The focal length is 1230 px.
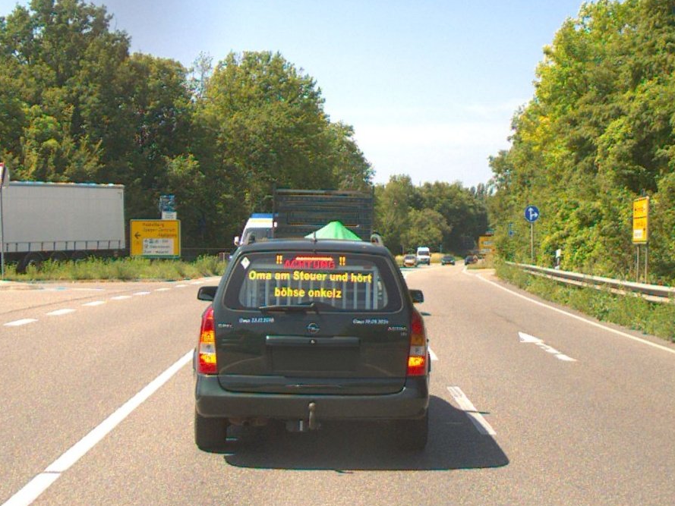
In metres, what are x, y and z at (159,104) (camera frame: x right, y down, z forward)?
(-11.45, -9.13, 78.80)

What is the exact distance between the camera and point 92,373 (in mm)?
13086

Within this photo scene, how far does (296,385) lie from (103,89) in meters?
63.2

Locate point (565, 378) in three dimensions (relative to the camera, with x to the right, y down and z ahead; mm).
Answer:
(2469, 1307, 13301)

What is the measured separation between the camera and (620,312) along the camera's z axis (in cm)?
2299

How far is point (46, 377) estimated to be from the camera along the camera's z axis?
12708mm

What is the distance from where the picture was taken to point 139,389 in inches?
465

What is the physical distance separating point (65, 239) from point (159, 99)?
1046 inches

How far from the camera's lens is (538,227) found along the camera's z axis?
5261 centimetres

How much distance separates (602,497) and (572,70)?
4817cm

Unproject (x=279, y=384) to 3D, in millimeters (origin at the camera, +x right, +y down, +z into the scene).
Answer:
(-375, 807, 7907)

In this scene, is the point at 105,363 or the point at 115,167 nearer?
the point at 105,363

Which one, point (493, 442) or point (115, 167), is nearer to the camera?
point (493, 442)

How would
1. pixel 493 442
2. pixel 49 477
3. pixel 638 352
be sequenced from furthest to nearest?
pixel 638 352 > pixel 493 442 > pixel 49 477

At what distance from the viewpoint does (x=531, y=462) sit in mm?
8295

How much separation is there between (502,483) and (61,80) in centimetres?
6877

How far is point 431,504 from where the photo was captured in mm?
6963

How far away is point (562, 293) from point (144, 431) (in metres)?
22.7

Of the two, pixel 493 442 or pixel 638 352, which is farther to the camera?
pixel 638 352

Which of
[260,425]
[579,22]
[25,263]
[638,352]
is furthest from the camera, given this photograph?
[579,22]

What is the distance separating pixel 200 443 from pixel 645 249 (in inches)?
984

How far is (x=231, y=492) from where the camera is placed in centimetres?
744

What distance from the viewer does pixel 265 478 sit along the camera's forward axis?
25.1ft
